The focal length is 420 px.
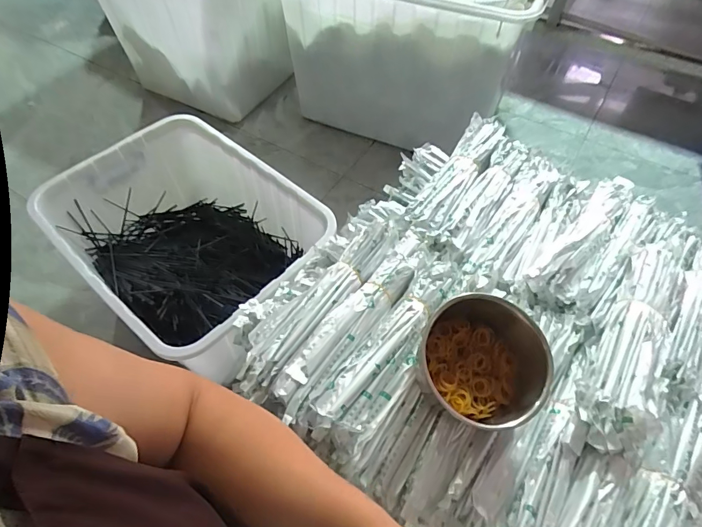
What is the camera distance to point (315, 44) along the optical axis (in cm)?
175.7

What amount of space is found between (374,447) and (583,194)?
0.508 meters

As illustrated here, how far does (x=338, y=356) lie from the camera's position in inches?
19.63

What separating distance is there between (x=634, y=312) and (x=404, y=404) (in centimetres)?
29.9

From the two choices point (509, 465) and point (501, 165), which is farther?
point (501, 165)

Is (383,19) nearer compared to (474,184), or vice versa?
(474,184)

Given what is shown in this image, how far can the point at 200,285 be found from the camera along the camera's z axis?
1.175 meters

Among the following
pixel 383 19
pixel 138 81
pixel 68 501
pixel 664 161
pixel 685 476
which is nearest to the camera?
pixel 68 501

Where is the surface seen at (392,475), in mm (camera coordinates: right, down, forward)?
(44, 224, 447)

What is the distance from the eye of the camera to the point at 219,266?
1.246 metres

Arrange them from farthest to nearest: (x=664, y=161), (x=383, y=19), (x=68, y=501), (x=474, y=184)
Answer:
(x=664, y=161) > (x=383, y=19) > (x=474, y=184) > (x=68, y=501)

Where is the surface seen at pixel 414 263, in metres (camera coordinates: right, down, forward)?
(0.087, 0.000, 0.574)

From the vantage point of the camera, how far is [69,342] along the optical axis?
0.842 ft

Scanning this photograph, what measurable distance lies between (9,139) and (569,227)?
2.118 m

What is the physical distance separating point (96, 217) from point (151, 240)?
0.551ft

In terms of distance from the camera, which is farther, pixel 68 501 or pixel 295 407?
pixel 295 407

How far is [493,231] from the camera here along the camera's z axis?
0.609 meters

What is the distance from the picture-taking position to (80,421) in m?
0.202

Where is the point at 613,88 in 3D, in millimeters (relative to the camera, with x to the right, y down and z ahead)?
(1430, -952, 2298)

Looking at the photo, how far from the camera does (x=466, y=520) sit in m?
0.418

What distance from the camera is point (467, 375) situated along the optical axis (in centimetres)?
47.5

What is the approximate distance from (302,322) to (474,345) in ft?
0.682

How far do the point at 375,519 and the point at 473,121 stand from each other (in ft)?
2.140
